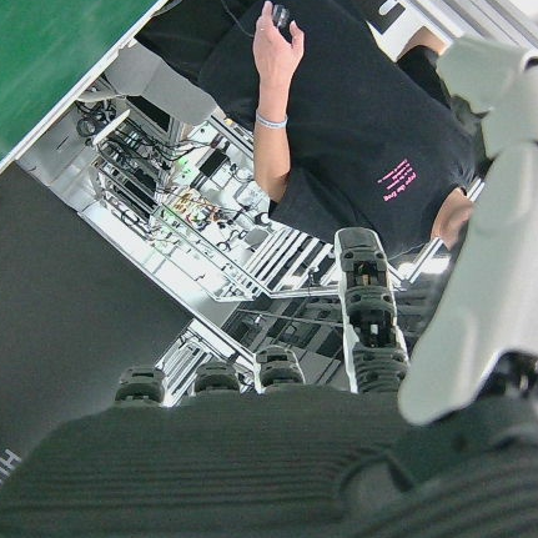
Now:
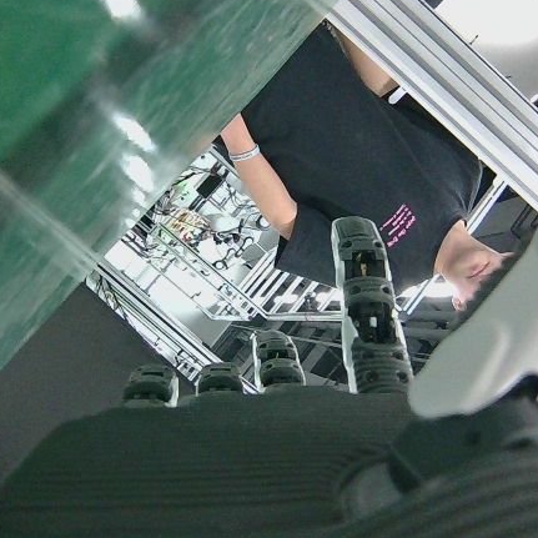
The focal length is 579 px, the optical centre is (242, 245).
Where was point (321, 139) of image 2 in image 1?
[319, 94]
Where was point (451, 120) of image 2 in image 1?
[447, 33]
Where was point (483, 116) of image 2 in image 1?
[480, 28]
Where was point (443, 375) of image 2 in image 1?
on the gripper
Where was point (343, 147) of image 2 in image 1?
[342, 102]
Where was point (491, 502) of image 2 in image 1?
on the gripper
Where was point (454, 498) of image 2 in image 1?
on the gripper
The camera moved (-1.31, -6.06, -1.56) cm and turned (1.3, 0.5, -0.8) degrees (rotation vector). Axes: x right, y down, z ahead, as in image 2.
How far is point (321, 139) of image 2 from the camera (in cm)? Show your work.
Same point in image 1: (319, 94)
Lens distortion: small
Without the rotation = (319, 94) rotated by (-1.3, -0.5, 0.8) degrees = (315, 109)
Parallax in y = 109 - 139 = -30 px
Pixels from centre = 109 - 245 = -136 px
Depth = (focal length * move down - pixels from centre * move ahead) / parallax = (579 * (-6.06) - (-136) * (-1.56)) / (-30) = (-3508.74 - 212.16) / (-30) = -3720.9 / (-30) = 124.0 cm
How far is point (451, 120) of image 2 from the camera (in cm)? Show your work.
Same point in image 1: (447, 33)
Lens distortion: small
Without the rotation = (447, 33) rotated by (-1.3, -0.5, 0.8) degrees = (443, 51)
Parallax in y = 51 - 120 = -69 px
Pixels from centre = 51 - 245 = -194 px
Depth = (focal length * move down - pixels from centre * move ahead) / parallax = (579 * (-6.06) - (-194) * (-1.56)) / (-69) = (-3508.74 - 302.64) / (-69) = -3811.38 / (-69) = 55.2 cm
